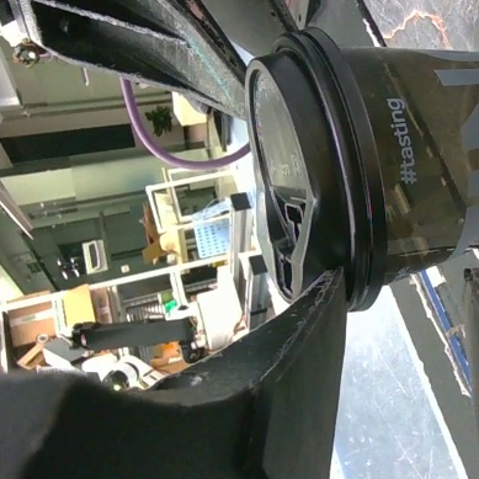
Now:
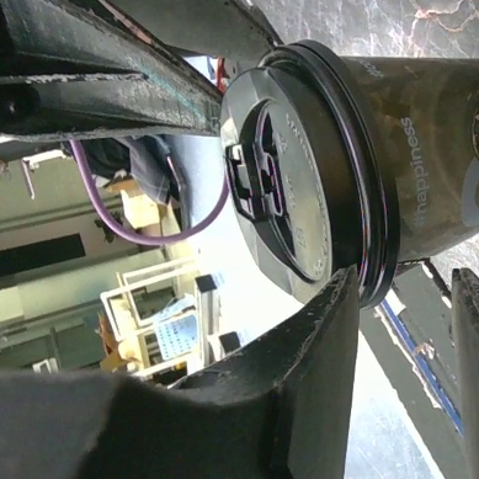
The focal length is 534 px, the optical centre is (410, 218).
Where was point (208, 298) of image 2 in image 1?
[242, 217]
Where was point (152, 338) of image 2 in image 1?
[191, 234]
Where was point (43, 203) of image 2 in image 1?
[98, 91]
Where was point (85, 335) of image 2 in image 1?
[131, 222]
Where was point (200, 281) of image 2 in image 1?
[234, 198]
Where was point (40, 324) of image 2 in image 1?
[90, 206]
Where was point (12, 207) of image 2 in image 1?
[68, 92]
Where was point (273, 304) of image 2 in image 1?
hidden
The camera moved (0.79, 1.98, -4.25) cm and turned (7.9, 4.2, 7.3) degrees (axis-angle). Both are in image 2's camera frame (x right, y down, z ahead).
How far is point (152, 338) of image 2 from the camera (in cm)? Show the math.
Same point in image 1: (191, 234)
Lens distortion: small
With the camera's turn undone = (191, 234) rotated by (-7.9, -4.2, -7.3) degrees = (148, 342)
Shift in x = 148 − 152 = -4 px, too small to triangulate
Depth ≈ 353.6 cm
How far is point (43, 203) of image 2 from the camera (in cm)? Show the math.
Same point in image 1: (98, 91)
Lens distortion: small
With the camera's turn undone = (98, 91) rotated by (-7.9, -4.2, -7.3) degrees = (40, 206)
Shift in x = 40 − 43 = -3 px, too small to triangulate
Depth ≈ 445.5 cm
